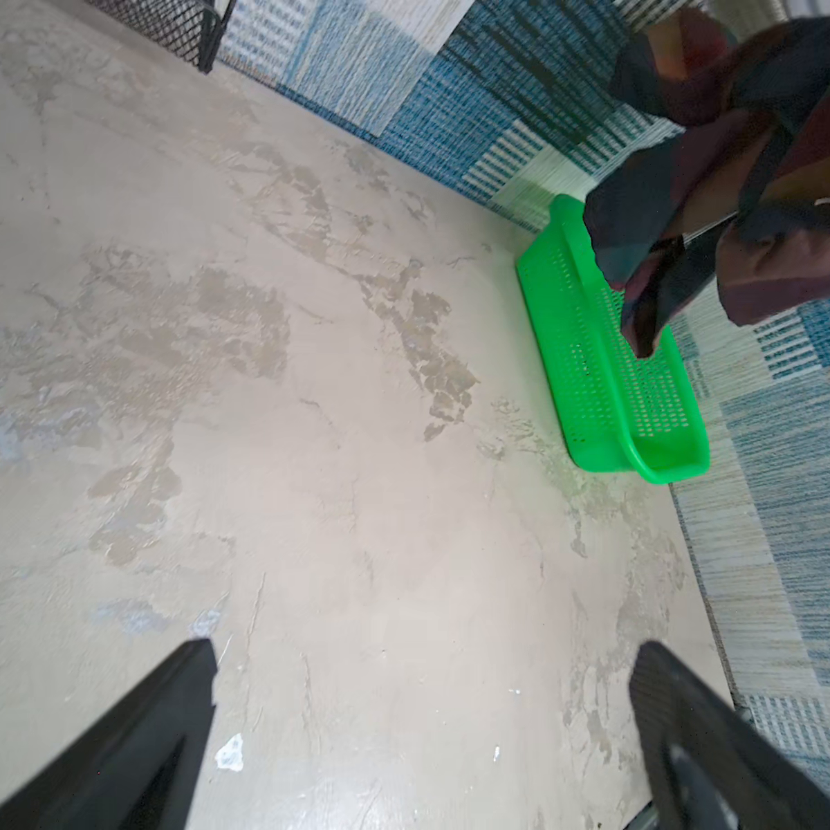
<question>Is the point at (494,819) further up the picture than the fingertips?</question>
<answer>no</answer>
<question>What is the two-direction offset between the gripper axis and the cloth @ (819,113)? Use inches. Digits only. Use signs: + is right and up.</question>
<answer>(9.5, 4.2)</answer>
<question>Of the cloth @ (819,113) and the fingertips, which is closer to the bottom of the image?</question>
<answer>the fingertips</answer>
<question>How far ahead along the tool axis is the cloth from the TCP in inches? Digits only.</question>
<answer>10.0</answer>
